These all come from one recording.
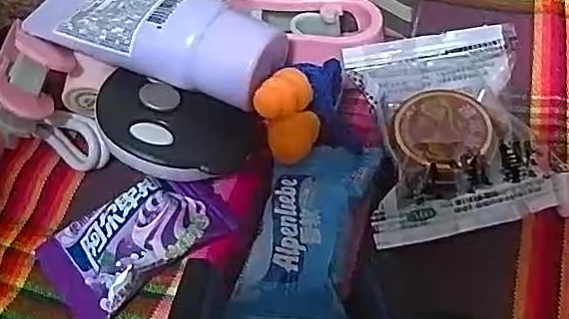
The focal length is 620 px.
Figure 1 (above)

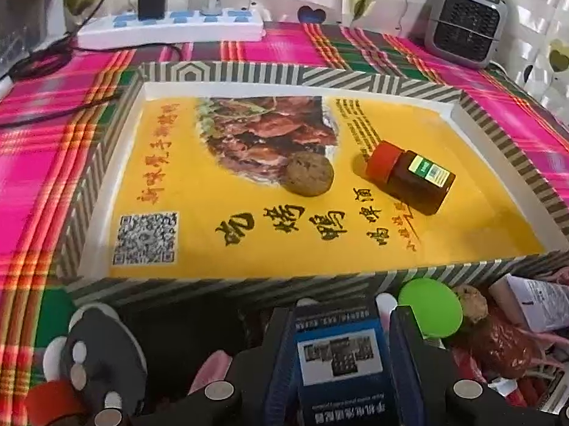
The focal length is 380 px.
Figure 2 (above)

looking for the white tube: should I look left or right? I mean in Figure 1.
left
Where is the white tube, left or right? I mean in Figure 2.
right
